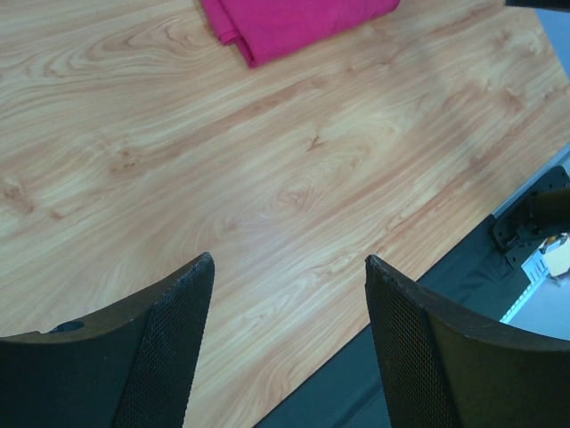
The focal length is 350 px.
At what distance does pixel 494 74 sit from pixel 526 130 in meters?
0.10

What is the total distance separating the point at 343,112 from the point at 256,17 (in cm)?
13.9

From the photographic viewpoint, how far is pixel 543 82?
567 millimetres

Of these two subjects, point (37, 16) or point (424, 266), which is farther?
point (424, 266)

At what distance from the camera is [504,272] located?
468mm

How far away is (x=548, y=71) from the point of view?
0.57m

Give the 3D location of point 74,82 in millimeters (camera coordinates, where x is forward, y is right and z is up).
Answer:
(308, -194, 120)

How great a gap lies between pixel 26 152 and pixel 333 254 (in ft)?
0.98

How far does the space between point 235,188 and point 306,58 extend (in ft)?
0.59

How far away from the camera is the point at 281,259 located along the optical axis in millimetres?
359

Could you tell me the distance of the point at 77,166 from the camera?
30.1 centimetres

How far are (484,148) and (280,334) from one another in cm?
38.8

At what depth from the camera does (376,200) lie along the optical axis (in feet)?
1.35

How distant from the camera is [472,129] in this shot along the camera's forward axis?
490 mm

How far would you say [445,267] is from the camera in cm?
43.6

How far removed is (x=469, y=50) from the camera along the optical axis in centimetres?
51.0

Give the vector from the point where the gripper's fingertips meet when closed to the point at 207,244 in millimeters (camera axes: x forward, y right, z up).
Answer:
(184, -78, -7)

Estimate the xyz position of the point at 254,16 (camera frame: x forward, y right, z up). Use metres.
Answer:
(0.353, -0.038, 0.205)

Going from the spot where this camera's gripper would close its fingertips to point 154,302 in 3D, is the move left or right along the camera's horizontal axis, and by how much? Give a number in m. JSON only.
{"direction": "left", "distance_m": 0.035}

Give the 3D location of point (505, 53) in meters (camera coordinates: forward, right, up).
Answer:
(0.539, 0.337, 0.255)

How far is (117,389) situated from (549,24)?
2.624ft

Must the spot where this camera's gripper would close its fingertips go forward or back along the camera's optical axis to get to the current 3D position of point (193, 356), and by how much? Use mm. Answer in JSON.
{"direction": "back", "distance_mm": 31}

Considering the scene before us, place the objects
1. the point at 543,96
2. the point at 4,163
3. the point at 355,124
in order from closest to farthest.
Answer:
the point at 4,163
the point at 355,124
the point at 543,96

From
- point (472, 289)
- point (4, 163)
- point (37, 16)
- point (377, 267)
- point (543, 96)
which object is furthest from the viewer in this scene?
point (543, 96)

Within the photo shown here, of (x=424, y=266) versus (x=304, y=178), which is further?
(x=424, y=266)

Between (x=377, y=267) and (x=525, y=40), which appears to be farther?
(x=525, y=40)

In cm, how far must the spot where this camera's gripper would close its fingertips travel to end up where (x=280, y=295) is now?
21.3
